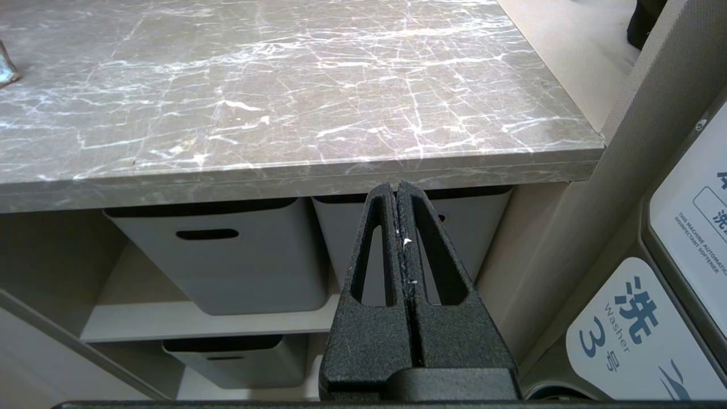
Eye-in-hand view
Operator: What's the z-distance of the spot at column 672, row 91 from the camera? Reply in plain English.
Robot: From where the picture was taken, the spot at column 672, row 91 is about 0.254 m away.
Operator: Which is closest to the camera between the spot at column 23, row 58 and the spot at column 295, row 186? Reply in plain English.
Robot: In the depth comparison of the spot at column 23, row 58 and the spot at column 295, row 186, the closer one is the spot at column 295, row 186.
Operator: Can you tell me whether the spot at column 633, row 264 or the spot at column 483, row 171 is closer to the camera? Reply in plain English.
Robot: Between the spot at column 633, row 264 and the spot at column 483, row 171, the one closer to the camera is the spot at column 633, row 264.
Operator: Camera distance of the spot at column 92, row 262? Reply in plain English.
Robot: Seen from the camera, the spot at column 92, row 262 lies at a depth of 0.682 m.
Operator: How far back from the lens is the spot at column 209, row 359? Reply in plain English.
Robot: The estimated depth of the spot at column 209, row 359 from the camera is 0.752 m.
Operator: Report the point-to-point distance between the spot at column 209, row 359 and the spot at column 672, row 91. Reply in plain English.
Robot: The spot at column 209, row 359 and the spot at column 672, row 91 are 0.832 m apart.
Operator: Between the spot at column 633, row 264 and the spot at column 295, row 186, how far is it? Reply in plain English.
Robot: Between the spot at column 295, row 186 and the spot at column 633, row 264, the distance is 0.256 m.
